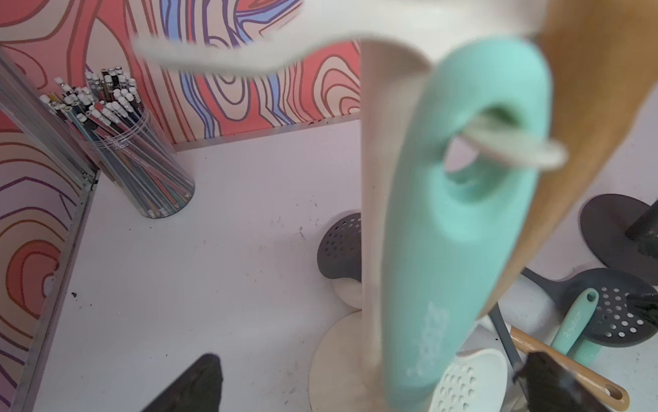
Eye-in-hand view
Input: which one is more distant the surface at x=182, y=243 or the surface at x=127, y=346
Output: The surface at x=182, y=243.
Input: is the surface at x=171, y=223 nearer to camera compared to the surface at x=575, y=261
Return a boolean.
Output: False
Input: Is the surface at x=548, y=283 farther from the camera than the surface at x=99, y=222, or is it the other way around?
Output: The surface at x=99, y=222.
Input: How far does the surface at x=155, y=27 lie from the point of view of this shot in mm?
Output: Roughly 497 millimeters.
